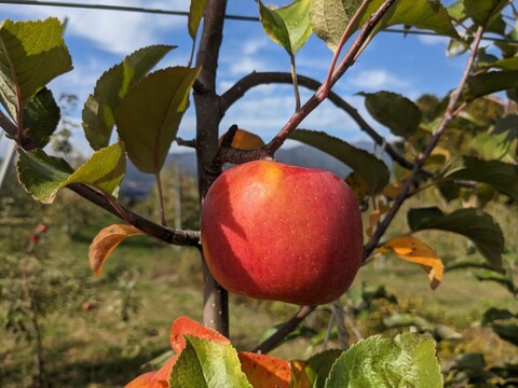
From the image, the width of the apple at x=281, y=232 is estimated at eight centimetres.
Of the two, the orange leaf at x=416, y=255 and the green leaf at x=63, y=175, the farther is the orange leaf.
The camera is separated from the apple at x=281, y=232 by forty-four centimetres.
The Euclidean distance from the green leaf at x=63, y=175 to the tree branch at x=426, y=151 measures thirty centimetres.
